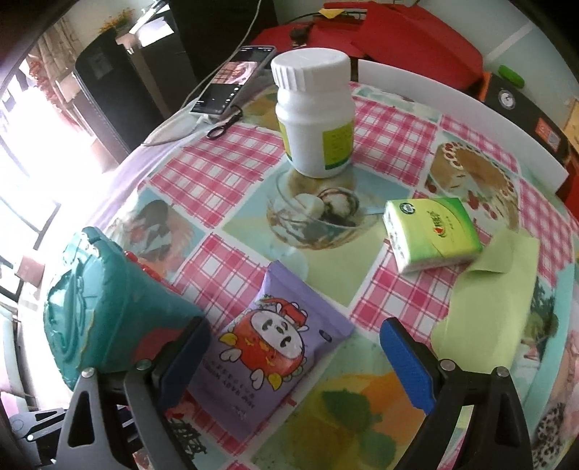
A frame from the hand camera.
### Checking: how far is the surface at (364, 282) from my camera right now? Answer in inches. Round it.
Maybe 5 inches.

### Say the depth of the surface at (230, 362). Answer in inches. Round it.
It's about 4 inches away.

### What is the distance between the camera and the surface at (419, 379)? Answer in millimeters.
I'd estimate 65 millimeters.

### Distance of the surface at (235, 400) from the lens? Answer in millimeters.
It's 102 millimeters away.

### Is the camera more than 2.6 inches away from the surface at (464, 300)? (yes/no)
yes

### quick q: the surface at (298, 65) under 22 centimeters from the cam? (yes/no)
yes

